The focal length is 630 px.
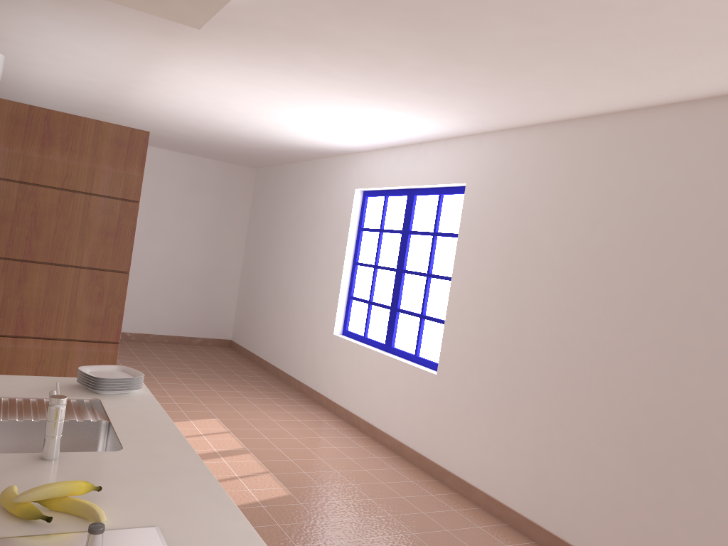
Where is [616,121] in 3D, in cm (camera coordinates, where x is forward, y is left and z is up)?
(353, -142, 85)

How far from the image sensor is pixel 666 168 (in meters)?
3.23

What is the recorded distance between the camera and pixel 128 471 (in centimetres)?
172

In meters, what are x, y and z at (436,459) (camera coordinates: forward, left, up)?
(4.55, -0.52, -1.35)

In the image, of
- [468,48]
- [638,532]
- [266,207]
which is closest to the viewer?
[468,48]

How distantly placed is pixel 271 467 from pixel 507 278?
2018 millimetres

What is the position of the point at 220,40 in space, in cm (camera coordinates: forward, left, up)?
(331, 76, 122)

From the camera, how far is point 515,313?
404cm

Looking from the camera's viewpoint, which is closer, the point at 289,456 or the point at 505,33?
the point at 505,33

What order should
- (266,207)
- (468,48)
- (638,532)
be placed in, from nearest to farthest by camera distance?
(468,48), (638,532), (266,207)

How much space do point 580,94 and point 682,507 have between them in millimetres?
2096

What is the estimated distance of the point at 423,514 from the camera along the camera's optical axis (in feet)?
12.5

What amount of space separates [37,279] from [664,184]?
10.8ft

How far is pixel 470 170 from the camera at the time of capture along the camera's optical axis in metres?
4.61

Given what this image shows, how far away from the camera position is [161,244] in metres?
8.20

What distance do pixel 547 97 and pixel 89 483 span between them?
295 cm

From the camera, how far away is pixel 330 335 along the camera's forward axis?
620cm

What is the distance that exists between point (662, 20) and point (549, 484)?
252 cm

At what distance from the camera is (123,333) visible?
8.06 metres

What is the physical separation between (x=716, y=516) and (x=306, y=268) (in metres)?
4.79

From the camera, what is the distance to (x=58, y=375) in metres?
3.41

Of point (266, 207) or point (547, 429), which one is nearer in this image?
point (547, 429)

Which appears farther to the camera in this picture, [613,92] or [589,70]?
[613,92]
